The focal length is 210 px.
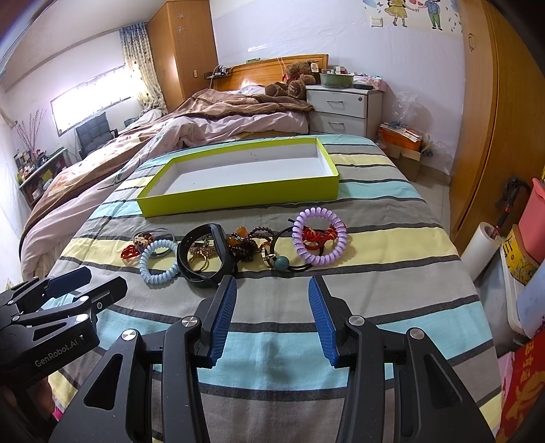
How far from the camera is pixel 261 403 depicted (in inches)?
3.85

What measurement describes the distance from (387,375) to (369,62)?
1.728 meters

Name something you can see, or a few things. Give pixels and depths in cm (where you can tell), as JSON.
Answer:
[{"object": "dark beaded bracelet", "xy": [244, 243]}, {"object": "black rubber wristband", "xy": [204, 255], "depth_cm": 20.5}, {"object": "teal bead", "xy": [281, 262], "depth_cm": 17.6}, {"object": "lilac coiled hair tie", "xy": [318, 241]}]

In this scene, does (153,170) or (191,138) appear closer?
(153,170)

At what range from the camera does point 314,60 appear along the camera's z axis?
1204mm

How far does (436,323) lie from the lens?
0.115 meters

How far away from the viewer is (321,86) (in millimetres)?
1040

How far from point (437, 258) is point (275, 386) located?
0.619 feet

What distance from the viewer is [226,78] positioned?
73.46 inches

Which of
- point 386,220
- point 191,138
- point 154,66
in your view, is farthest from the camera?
point 154,66

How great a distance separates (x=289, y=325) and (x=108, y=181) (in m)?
0.739

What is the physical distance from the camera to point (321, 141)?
0.407 meters

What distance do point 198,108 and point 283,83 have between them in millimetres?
898

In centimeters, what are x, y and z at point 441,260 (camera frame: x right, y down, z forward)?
(17.3, 3.2, 15.9)

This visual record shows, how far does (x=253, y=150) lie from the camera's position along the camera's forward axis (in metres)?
0.359

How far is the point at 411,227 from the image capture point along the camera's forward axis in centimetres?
19.8

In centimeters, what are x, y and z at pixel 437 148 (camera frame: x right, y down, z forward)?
(118.8, -57.6, 106.1)
